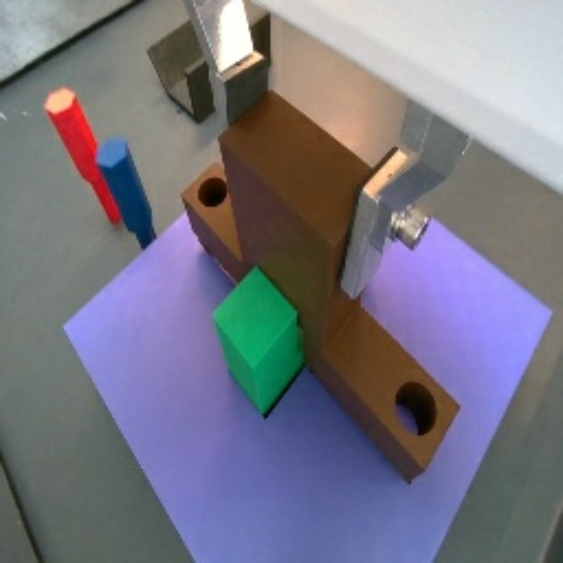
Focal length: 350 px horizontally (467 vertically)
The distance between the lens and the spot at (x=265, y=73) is 15.1 cm.
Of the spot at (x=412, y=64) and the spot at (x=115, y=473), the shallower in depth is the spot at (x=412, y=64).
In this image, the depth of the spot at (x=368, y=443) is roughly 19.4 cm.
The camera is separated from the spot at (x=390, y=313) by 22.7 cm.
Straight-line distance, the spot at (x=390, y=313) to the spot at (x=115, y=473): 21.0 cm.
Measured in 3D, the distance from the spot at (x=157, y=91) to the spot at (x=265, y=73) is 32.5 cm.
